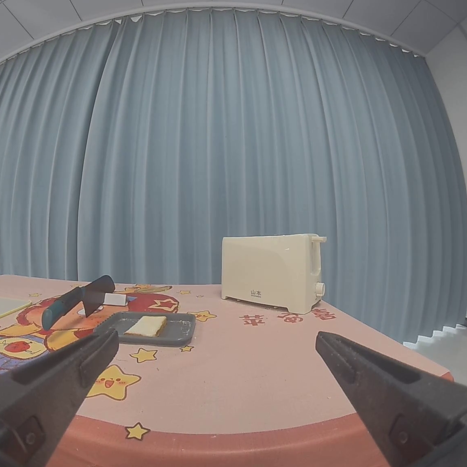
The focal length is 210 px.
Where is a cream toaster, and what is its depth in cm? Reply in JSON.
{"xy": [271, 271], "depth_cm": 43.4}
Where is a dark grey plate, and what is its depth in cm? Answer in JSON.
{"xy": [179, 331], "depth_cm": 32.4}
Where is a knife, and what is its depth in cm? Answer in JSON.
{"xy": [73, 302], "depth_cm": 31.2}
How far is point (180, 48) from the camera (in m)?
1.291
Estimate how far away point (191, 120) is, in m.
1.246
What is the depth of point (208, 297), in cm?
54.5
